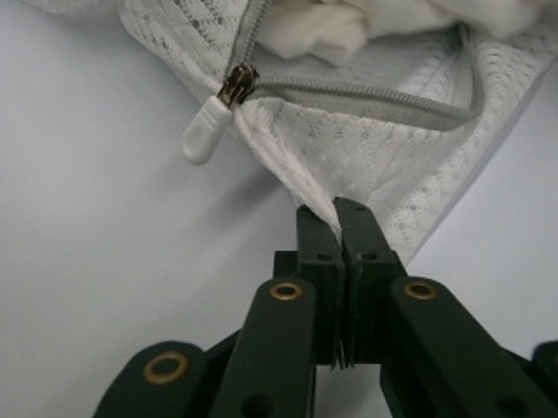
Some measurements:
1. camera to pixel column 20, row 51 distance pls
about 0.170 meters
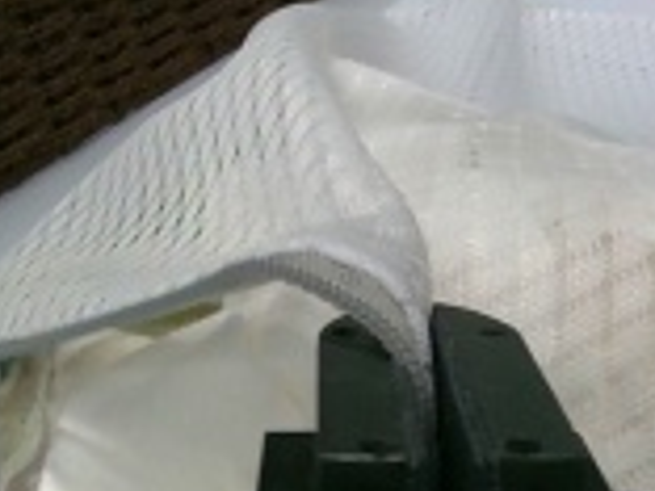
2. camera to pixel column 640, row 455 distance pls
about 0.133 meters
